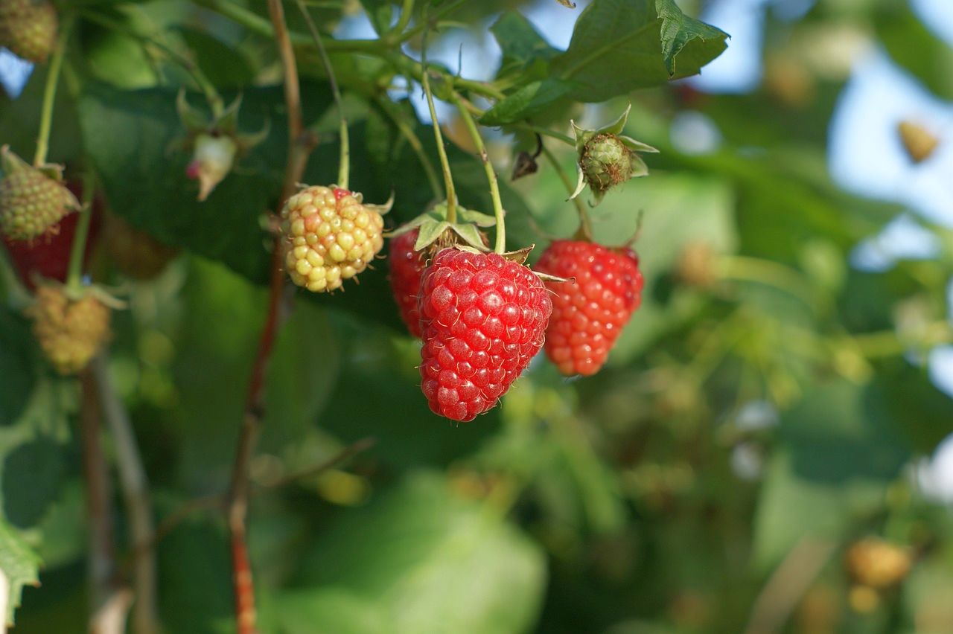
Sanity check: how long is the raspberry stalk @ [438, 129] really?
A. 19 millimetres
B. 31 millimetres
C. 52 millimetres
B. 31 millimetres
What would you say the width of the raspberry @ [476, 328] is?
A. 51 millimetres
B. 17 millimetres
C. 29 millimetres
B. 17 millimetres
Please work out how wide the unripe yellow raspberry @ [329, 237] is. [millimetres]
15 millimetres
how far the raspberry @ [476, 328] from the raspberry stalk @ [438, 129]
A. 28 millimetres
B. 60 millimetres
A. 28 millimetres
